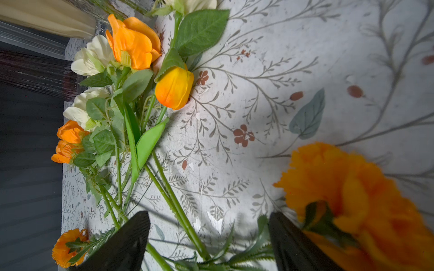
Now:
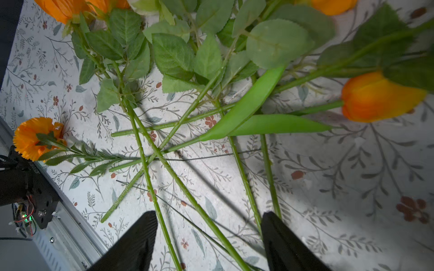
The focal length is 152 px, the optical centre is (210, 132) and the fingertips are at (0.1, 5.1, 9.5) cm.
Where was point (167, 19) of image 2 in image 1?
[97, 125]
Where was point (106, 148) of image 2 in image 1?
[106, 229]
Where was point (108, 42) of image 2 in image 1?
[85, 156]
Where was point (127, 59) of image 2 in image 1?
[98, 159]
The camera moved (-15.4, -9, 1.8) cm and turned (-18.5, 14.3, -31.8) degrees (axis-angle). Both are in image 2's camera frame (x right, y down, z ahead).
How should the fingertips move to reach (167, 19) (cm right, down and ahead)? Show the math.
Same point in image 1: (97, 125)
Lens distortion: small
Without the rotation = (97, 125) rotated by (18.5, -14.3, 31.8) degrees = (45, -38)
Shift in x = 45 - 167 = -122 px
Pixels from centre = 45 - 210 = -165 px
Depth = (focal length × move right - pixels from centre × move ahead) / shift = (152 × (-15.4) - (-165) × 1.8) / (-122) = (-2340.8 - (-297)) / (-122) = -2043.8 / (-122) = 16.8 cm
Right of the camera ≈ -4.7 cm
Down from the camera ≈ -11.6 cm
Offset = (right, down, depth) - fingertips = (-4.7, -11.6, 16.8) - (0.1, 5.1, 9.5) = (-4.8, -16.7, 7.3) cm
If I closed now, would that point be between the fingertips? no
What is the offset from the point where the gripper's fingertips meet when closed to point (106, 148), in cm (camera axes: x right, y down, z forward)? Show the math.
Same point in image 1: (106, 229)
Lens distortion: small
Without the rotation = (106, 229) rotated by (18.5, -14.3, 31.8) degrees = (21, 100)
Shift in x = 21 - 106 = -85 px
Pixels from centre = 21 - 210 = -189 px
Depth = (focal length × move right - pixels from centre × move ahead) / shift = (152 × (-15.4) - (-189) × 1.8) / (-85) = (-2340.8 - (-340.2)) / (-85) = -2000.6 / (-85) = 23.5 cm
Right of the camera = (x - centre x) × depth / focal length = (106 - 210) × 23.5 / 152 = -16.1 cm
Down from the camera = (y - centre y) × depth / focal length = (148 - 132) × 23.5 / 152 = 2.5 cm
Offset = (right, down, depth) - fingertips = (-16.1, 2.5, 23.5) - (0.1, 5.1, 9.5) = (-16.2, -2.6, 14.0) cm
If I closed now, would that point be between the fingertips? no
